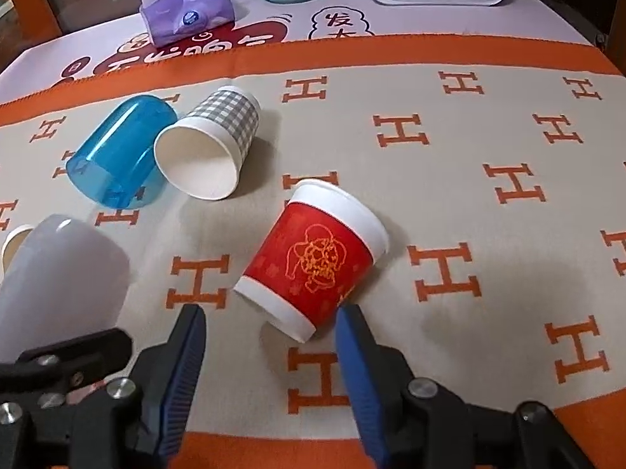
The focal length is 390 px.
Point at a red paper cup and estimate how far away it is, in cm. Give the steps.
Location: (326, 238)
Opposite edges: (265, 313), (357, 199)
Size in pixels = √((357 − 265)² + (313 − 199)²) = 146 px
True size ≈ 7.8 cm
Depth = focal length × true size / size in pixels = 390 × 7.8 / 146 = 20.8 cm
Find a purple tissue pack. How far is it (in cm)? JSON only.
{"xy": [185, 12], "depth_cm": 51.5}
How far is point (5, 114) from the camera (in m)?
0.525
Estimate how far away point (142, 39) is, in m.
0.583
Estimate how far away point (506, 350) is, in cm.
19.9
